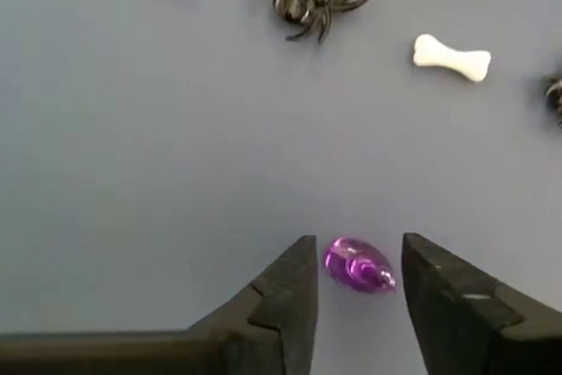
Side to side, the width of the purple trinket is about 14 mm.
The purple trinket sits 117 mm from the camera.
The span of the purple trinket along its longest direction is 24 mm.
